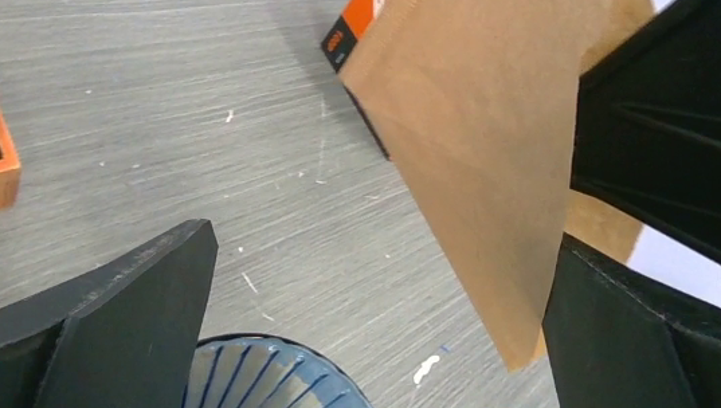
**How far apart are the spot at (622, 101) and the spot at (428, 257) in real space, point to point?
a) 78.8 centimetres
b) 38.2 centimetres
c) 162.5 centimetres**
b

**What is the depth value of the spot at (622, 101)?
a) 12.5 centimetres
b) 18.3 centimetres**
a

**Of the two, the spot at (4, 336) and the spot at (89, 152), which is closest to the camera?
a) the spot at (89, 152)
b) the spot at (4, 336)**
b

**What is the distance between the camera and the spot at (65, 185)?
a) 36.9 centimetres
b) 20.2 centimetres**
a

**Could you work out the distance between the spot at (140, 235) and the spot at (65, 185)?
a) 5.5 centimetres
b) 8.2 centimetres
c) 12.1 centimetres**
a

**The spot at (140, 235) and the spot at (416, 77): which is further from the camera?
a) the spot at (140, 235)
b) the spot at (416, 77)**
a

